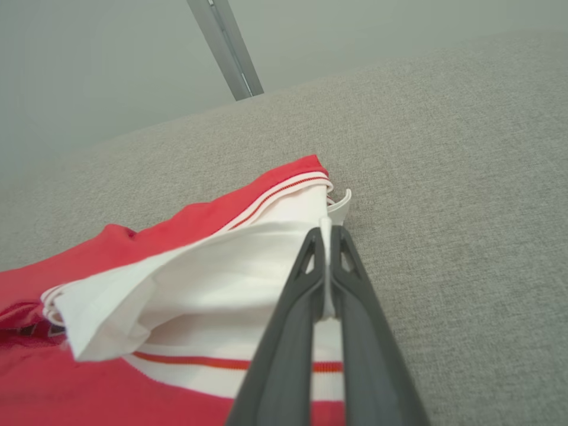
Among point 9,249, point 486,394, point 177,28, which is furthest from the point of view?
point 177,28

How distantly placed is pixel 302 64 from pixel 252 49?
0.345ft

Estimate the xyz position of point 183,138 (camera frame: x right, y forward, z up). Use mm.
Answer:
(-113, 340, 84)

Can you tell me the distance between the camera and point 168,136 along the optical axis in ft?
1.179

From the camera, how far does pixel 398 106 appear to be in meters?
0.246

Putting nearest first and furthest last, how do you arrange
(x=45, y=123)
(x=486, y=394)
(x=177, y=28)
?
1. (x=486, y=394)
2. (x=177, y=28)
3. (x=45, y=123)

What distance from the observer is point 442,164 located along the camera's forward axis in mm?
185

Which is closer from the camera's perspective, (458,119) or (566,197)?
(566,197)

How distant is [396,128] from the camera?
8.89 inches

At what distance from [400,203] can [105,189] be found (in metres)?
0.290

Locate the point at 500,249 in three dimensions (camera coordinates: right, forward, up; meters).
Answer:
(0.110, 0.136, -0.019)

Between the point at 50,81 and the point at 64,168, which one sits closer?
the point at 64,168

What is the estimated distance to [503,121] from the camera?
19.5 centimetres

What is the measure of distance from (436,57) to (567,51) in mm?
120

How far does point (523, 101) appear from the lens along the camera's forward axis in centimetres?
20.4

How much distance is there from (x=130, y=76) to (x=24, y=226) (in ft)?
1.528

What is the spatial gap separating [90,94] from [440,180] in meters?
0.785

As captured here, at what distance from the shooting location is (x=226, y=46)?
1.986 ft

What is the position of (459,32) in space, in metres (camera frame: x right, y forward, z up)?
(0.348, 0.531, 0.360)

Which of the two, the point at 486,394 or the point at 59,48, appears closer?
the point at 486,394

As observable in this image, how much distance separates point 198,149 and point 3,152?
845mm

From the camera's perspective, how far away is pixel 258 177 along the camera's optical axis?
0.222 meters

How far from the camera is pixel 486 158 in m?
0.177
